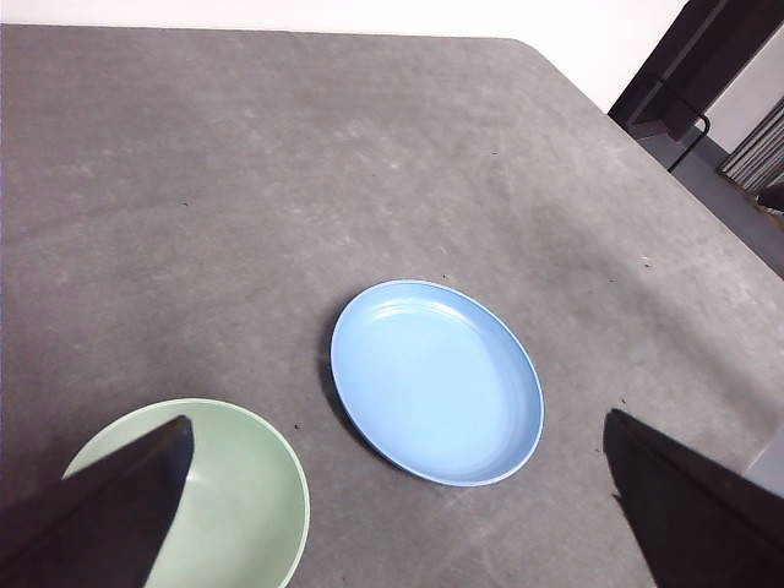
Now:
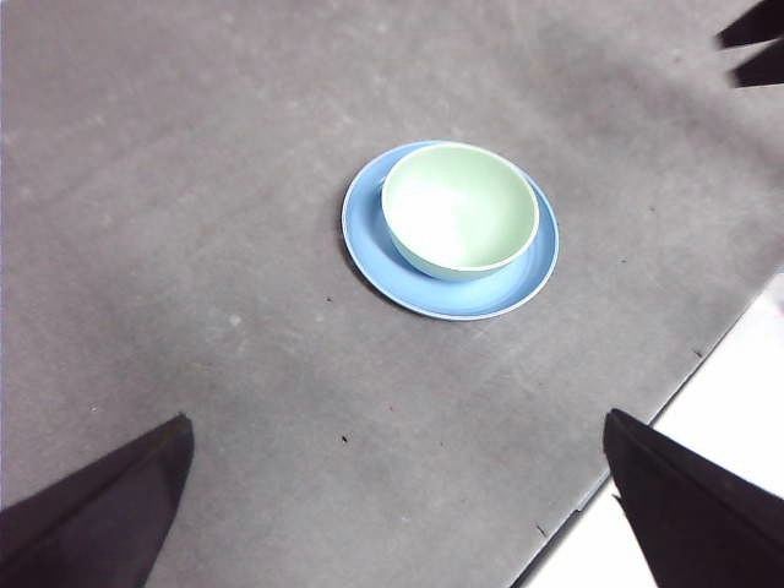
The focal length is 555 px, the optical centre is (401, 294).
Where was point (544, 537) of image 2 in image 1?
out of view
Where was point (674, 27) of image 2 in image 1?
[644, 237]
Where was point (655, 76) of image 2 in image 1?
[628, 276]
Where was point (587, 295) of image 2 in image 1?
[561, 480]
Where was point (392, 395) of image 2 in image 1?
[349, 560]
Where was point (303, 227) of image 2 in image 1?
[283, 338]
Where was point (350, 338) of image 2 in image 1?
[313, 479]
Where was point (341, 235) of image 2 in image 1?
[325, 358]
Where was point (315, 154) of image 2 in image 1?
[310, 266]
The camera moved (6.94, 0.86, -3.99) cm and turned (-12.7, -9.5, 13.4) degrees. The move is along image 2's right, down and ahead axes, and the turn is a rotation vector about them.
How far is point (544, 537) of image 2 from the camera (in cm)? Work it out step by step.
Same point in image 1: out of view, so can't triangulate
Depth by eye: about 40.6 cm
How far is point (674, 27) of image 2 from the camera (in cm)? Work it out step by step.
Same point in image 1: (644, 237)
Lens distortion: small
With the camera's turn undone = (644, 237) rotated by (12.7, 9.5, -13.4) degrees = (744, 19)
Parallax in x = 744 - 674 = 70 px
Pixels from centre = 744 - 401 = 343 px
Depth = (focal length * move right - pixels from centre * move ahead) / parallax = (555 * 6.94 - 343 * (-3.99)) / 70 = (3851.7 - (-1368.57)) / 70 = 5220.27 / 70 = 74.6 cm
